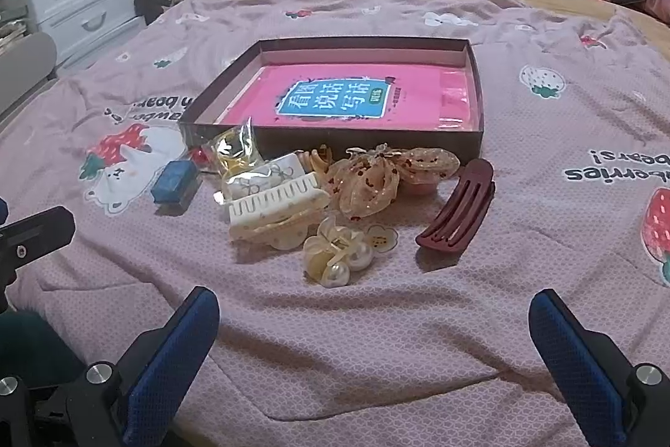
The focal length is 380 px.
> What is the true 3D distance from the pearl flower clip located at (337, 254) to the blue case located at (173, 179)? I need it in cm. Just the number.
17.0
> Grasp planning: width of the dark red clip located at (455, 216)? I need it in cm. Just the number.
3.2
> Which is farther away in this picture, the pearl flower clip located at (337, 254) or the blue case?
blue case
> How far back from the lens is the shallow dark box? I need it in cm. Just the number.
38.1
